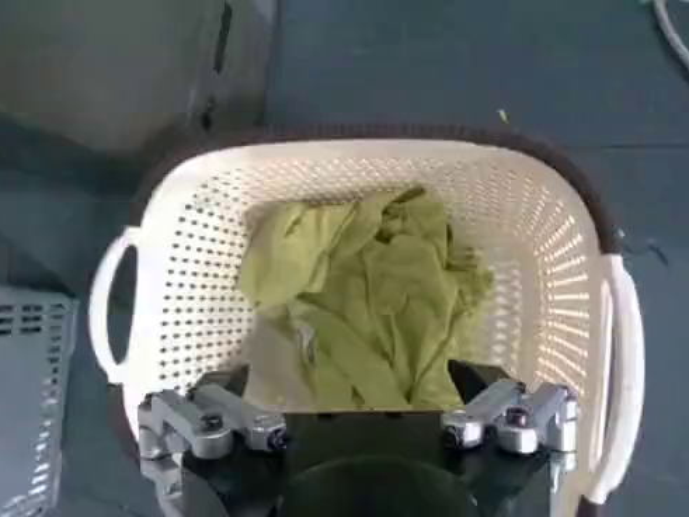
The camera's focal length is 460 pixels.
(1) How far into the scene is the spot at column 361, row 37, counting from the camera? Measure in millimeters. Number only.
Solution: 417
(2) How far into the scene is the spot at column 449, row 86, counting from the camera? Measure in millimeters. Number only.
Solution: 384
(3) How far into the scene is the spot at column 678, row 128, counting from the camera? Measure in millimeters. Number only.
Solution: 325
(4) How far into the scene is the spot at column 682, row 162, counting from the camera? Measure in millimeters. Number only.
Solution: 325
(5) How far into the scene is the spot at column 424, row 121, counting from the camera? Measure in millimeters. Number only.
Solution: 391
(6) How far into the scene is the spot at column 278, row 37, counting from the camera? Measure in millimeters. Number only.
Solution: 452
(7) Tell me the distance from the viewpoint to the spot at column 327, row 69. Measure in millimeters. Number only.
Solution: 429
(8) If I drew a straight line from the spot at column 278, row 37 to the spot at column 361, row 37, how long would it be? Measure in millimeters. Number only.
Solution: 89
